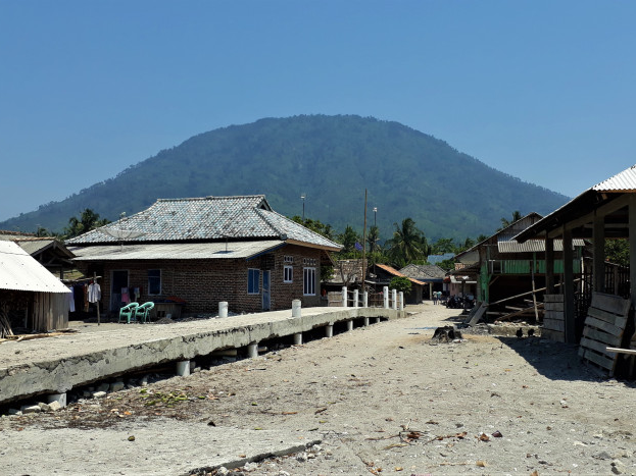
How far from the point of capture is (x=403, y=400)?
8.89 meters

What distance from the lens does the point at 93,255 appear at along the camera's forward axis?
1047 inches

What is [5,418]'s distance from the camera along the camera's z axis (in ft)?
25.4

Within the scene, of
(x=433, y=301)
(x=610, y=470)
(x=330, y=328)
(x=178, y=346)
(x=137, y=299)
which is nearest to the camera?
(x=610, y=470)

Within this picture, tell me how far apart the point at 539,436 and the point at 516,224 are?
23.0 m

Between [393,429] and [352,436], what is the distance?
546 millimetres

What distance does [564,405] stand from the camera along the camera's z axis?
8.27m

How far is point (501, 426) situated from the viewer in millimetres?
7137

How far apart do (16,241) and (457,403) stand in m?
15.8

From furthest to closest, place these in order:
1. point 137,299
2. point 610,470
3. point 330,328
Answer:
point 137,299
point 330,328
point 610,470

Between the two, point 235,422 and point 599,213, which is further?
point 599,213

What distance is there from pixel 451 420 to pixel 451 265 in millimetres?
72530

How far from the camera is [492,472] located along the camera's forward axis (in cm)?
550

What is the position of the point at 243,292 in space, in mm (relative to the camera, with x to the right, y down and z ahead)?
(-2853, 2085, 24785)

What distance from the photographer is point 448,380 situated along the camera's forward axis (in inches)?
413

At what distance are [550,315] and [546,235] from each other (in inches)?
94.5

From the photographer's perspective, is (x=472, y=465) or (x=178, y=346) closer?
(x=472, y=465)

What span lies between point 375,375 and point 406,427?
165 inches

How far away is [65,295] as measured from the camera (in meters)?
17.5

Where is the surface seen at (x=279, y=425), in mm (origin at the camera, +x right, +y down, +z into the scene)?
(-454, 2218, 7573)

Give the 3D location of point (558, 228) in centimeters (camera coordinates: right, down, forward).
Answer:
(669, -25, 1734)

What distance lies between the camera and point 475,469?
560 cm
